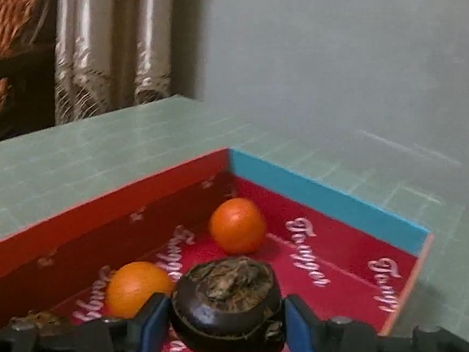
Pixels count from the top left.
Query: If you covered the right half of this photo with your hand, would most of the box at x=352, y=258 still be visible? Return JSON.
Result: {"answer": "no"}
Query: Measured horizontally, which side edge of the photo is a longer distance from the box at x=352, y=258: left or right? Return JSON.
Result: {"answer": "left"}
